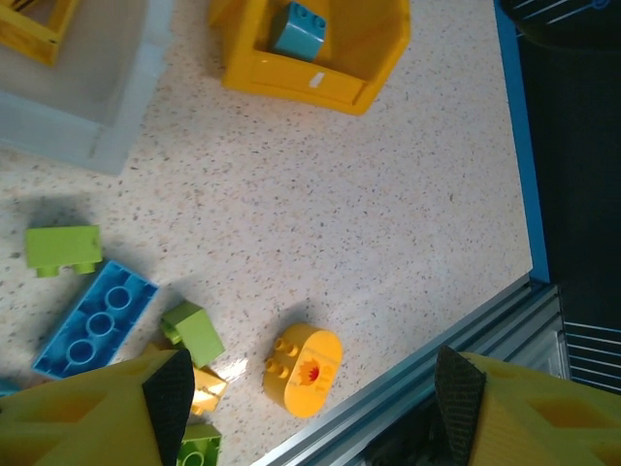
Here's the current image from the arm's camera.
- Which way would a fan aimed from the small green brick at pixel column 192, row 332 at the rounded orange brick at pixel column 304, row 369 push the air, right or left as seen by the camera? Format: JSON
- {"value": "right"}
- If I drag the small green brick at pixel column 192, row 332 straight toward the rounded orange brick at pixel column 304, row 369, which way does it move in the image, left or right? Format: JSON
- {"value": "right"}
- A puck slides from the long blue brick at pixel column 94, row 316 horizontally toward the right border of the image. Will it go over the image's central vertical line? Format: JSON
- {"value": "yes"}
